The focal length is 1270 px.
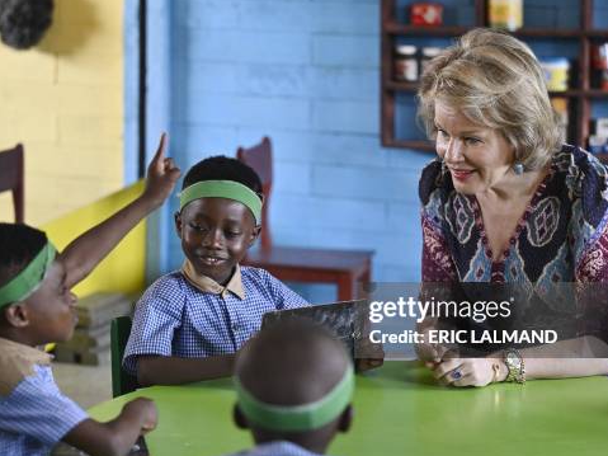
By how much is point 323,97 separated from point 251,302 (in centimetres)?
281

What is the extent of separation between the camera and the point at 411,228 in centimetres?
543

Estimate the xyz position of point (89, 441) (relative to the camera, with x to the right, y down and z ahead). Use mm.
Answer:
(-343, 341, 2023)

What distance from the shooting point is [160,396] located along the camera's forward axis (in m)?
2.41

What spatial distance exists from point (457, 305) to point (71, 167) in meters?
3.10

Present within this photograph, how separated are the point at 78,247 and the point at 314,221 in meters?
3.15

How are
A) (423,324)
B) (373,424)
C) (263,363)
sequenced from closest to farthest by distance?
(263,363)
(373,424)
(423,324)

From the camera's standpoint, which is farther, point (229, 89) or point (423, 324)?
point (229, 89)

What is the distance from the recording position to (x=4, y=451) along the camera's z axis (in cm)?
205

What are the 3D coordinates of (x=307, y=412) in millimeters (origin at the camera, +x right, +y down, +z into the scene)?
(5, 219, 1512)

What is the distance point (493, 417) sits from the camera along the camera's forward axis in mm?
2332

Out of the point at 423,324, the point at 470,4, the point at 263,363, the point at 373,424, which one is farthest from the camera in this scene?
the point at 470,4

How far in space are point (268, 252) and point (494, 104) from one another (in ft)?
9.11

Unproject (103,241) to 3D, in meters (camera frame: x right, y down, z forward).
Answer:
(-0.39, 0.03, 2.48)

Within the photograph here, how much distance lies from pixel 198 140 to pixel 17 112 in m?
0.81

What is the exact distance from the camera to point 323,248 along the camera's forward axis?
5.58 meters

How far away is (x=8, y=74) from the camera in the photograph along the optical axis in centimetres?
553

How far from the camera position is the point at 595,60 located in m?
5.07

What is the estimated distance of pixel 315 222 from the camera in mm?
5556

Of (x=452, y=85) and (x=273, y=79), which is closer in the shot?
(x=452, y=85)

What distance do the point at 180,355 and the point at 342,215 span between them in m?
2.92

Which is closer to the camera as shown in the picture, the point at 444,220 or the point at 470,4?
the point at 444,220

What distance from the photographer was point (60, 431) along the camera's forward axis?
2018 millimetres
